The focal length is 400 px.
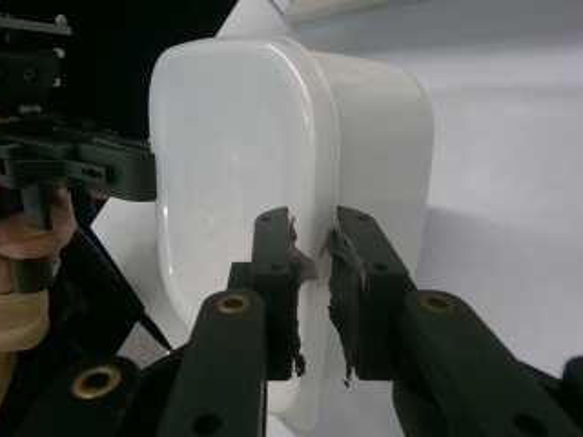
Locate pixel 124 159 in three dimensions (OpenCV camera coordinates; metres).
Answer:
(-0.079, -0.028, 0.184)

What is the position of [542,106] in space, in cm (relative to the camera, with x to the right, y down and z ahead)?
(11.4, -5.1, 18.3)

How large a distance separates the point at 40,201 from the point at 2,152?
0.096 ft

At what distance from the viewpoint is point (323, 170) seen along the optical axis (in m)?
0.095

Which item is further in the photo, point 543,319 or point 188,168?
point 188,168

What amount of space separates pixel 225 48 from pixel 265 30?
324 millimetres

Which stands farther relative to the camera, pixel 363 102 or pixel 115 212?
pixel 115 212

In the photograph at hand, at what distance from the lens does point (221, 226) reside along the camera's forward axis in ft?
0.560

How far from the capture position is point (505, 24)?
0.712ft

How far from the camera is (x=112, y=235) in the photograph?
43.3cm

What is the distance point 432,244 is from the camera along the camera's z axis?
7.38 inches

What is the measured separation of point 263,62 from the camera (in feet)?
0.354

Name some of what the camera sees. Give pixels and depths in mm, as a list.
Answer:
- container [230, 164]: 149 mm

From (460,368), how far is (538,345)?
0.376 ft

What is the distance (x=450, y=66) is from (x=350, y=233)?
0.606 ft

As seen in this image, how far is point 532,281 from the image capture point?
6.06 inches

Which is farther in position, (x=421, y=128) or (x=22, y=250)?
(x=22, y=250)

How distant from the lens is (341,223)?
0.318 feet
